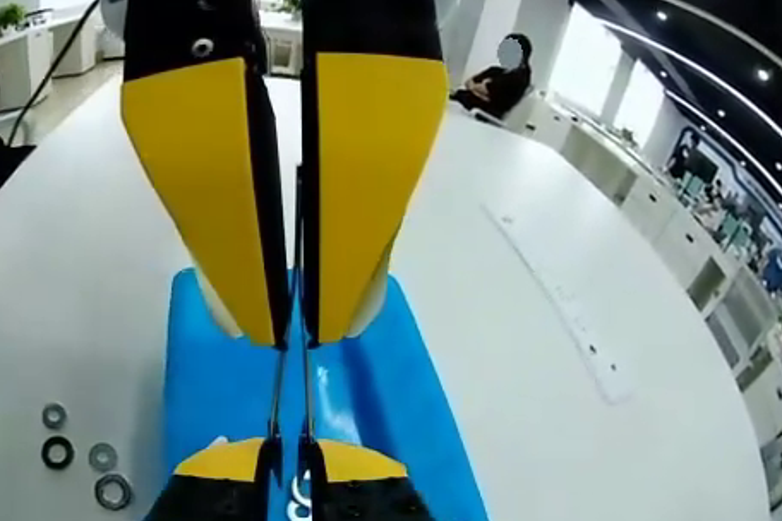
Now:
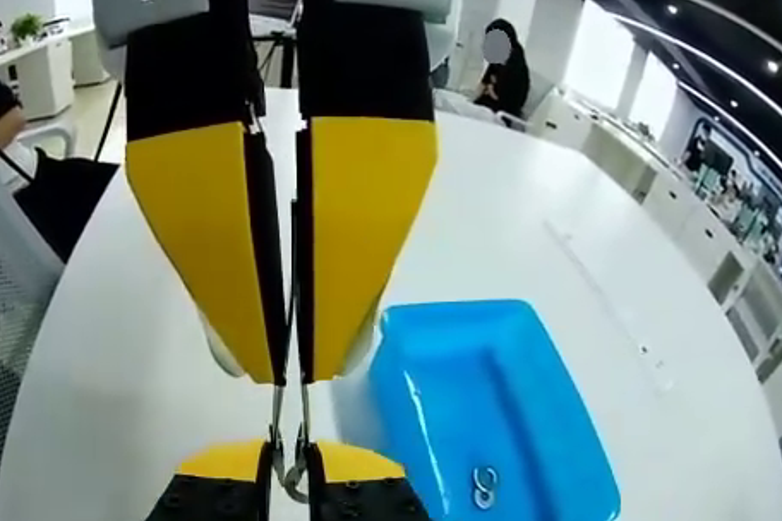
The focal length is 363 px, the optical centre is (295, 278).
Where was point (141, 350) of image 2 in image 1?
out of view
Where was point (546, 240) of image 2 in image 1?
[476, 222]
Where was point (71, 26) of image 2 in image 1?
[53, 16]
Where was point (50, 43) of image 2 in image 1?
[30, 33]
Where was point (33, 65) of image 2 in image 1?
[13, 55]
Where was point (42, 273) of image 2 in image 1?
out of view
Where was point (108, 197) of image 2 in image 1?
[16, 176]
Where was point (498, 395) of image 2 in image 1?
[354, 388]
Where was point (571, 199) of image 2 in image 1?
[523, 185]
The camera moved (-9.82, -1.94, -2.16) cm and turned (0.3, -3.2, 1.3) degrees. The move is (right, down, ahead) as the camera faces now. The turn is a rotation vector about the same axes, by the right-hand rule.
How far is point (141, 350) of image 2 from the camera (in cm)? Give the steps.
In image 1: out of view, so can't triangulate
Depth by eye ≈ 22.2 cm
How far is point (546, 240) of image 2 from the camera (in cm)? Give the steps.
In image 1: (476, 222)
Lens distortion: too large to triangulate
Depth by eye ≈ 38.9 cm
